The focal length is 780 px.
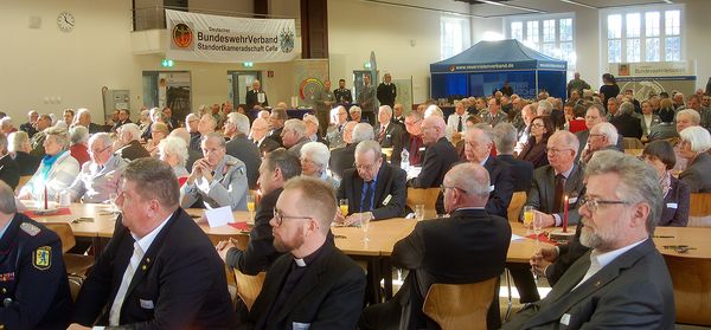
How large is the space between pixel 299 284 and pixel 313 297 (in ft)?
0.29

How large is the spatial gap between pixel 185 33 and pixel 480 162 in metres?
12.4

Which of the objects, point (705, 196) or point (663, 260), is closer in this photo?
point (663, 260)

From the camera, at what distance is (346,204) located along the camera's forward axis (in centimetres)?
531

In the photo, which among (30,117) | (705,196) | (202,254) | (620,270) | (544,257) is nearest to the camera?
(620,270)

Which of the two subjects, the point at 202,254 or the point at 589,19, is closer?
the point at 202,254

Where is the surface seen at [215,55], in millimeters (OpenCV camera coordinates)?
(-3235, -2539, 17953)

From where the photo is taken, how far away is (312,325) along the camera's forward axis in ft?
9.50

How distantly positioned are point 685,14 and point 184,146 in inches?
959

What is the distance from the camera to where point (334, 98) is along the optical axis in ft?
66.5

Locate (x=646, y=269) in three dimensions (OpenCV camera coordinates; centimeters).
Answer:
(93, 33, 248)

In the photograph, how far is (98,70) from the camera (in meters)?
17.5

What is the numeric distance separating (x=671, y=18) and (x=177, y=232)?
89.6ft

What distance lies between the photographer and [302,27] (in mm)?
21375

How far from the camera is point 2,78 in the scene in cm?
1582

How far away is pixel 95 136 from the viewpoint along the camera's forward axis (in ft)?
22.5

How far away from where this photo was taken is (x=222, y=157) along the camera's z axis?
6.32 meters

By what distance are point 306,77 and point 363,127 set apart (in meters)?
12.6

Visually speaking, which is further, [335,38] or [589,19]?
[589,19]

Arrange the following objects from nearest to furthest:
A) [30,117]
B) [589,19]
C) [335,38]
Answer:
[30,117], [335,38], [589,19]

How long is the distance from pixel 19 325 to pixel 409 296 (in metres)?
1.81

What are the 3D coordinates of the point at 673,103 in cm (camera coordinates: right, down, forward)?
(665, -129, 1630)

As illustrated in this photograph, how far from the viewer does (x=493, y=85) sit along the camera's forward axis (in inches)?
947
